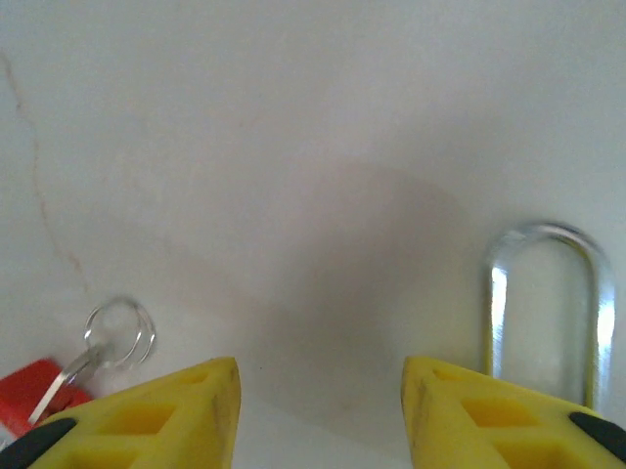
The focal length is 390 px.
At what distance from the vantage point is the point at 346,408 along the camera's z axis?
4.25 inches

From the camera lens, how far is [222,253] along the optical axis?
0.110m

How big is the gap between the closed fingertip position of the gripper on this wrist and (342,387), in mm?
17

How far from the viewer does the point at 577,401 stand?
0.298 ft

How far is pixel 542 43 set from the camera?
0.262ft

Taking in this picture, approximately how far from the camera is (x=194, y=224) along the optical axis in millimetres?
110

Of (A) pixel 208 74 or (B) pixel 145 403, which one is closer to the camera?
(B) pixel 145 403

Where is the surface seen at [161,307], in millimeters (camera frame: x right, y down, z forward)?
(-47, 23, 119)

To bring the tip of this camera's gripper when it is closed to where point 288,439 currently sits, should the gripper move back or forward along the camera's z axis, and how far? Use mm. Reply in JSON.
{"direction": "forward", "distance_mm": 22}

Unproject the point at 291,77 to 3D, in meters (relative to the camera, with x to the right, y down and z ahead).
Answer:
(-0.005, -0.039, 0.095)

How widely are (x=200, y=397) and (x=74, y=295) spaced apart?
8.3 centimetres

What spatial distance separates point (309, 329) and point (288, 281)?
1.5cm

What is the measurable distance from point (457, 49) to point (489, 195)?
0.033 metres

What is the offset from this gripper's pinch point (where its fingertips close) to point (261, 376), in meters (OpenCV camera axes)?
(-0.017, 0.007, 0.020)

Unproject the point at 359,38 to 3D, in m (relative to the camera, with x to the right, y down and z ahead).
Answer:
(0.011, -0.046, 0.090)

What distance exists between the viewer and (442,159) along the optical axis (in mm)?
89

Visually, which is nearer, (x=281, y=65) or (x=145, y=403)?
(x=145, y=403)

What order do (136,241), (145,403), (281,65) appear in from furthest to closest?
(136,241) > (281,65) > (145,403)

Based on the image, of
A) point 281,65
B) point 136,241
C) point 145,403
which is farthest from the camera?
point 136,241

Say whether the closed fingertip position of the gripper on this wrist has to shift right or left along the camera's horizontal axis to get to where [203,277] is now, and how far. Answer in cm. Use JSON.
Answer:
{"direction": "left", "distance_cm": 3.4}

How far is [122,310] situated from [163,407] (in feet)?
0.203

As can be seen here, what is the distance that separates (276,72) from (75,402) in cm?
12.4

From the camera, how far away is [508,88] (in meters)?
0.083

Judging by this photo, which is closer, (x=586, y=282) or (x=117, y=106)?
(x=586, y=282)

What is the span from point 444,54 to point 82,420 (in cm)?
10.1

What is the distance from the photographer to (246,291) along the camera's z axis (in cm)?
11.0

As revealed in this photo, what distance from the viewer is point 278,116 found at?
98 millimetres
